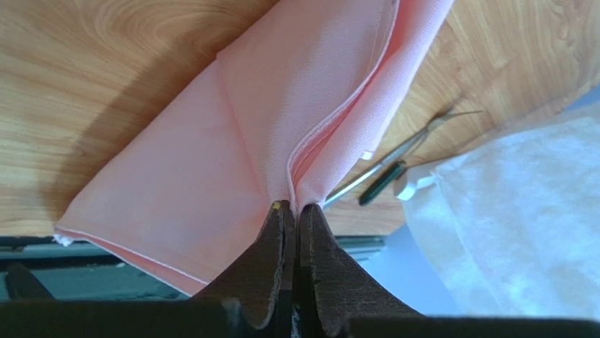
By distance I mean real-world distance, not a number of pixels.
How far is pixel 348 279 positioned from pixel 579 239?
0.56 m

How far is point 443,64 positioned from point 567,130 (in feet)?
1.09

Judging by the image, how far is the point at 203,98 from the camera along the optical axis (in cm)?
22.8

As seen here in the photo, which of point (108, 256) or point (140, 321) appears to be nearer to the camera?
point (140, 321)

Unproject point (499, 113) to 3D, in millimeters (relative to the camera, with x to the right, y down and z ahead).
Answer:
(243, -68, 566)

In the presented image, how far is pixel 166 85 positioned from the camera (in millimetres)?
239

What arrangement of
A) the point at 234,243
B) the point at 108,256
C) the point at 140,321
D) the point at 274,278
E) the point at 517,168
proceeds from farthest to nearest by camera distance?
1. the point at 517,168
2. the point at 108,256
3. the point at 234,243
4. the point at 274,278
5. the point at 140,321

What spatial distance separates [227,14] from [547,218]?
48.9 cm

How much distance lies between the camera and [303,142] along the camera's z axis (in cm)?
16.6

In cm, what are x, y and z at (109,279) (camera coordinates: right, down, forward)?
(-16.1, 9.3, 39.6)

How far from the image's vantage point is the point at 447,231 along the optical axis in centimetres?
55.5

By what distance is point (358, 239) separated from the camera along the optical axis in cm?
76.1

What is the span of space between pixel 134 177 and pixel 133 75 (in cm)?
5.4

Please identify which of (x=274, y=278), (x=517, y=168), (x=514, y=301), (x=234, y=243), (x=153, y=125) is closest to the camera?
(x=274, y=278)

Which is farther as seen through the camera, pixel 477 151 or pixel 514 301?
pixel 477 151

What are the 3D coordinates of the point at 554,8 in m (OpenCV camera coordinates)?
(0.221, -0.139, 0.396)

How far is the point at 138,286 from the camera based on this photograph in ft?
1.42

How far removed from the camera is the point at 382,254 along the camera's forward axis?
0.93 m

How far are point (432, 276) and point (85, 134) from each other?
74.1cm

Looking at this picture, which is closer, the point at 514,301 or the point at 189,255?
the point at 189,255

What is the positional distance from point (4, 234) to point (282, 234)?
9.53 inches

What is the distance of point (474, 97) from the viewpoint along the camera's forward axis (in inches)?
18.84

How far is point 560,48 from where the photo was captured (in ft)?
1.60
